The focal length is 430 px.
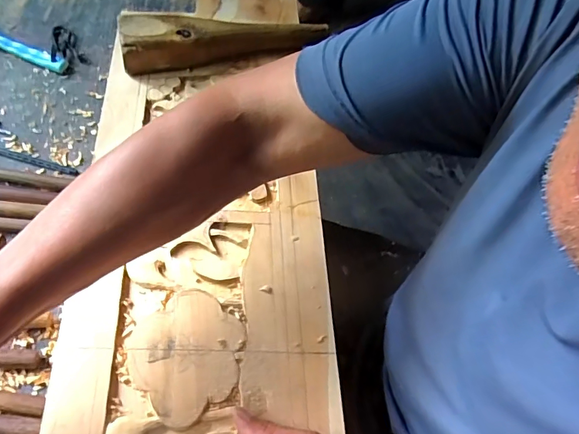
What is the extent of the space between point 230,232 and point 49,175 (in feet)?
0.801

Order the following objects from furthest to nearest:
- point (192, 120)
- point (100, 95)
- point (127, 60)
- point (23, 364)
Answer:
point (100, 95)
point (127, 60)
point (23, 364)
point (192, 120)

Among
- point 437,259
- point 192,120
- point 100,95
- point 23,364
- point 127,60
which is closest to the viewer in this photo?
point 192,120

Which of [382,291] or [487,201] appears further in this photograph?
[382,291]

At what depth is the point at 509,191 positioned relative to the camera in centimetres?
28.4

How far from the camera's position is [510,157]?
0.279 meters

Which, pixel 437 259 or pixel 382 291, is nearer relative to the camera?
pixel 437 259

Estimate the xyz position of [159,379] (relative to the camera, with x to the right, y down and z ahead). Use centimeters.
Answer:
(-11.5, 14.3, 36.6)

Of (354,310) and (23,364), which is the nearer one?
(23,364)

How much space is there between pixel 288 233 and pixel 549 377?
0.877 feet

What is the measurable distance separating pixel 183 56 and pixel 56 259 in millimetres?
365

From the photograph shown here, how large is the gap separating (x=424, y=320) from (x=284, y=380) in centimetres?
13.1

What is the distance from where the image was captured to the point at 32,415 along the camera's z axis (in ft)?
1.202

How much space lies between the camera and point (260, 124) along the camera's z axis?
29.5 centimetres

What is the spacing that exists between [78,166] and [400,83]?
0.410 m

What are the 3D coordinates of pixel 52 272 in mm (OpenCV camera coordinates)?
(-148, 34, 252)

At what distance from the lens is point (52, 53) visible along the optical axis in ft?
1.913

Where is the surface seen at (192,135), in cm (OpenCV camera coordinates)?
(-6.5, -5.4, 28.5)

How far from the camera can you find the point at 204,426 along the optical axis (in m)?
0.361

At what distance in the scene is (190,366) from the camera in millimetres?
378

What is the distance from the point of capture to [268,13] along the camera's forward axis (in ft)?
2.213

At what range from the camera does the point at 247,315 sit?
0.414 meters

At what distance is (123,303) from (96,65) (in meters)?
0.397
